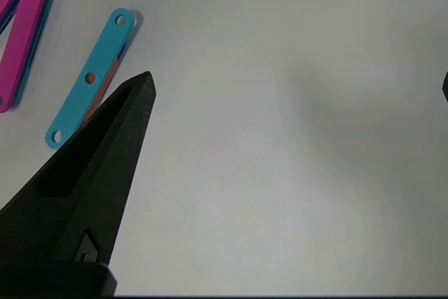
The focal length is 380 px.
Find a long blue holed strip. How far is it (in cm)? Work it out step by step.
Pixel: (106, 55)
Opposite edges: (55, 148), (130, 11)
Size in the image = √((130 - 55)² + (148 - 11)²) = 156 px
True size ≈ 11.7 cm
Distance from the camera = focal length · true size / size in the image = 380 · 11.7 / 156 = 28.5 cm
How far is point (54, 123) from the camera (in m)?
0.28
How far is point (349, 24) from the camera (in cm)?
26.9
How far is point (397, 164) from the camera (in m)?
0.25
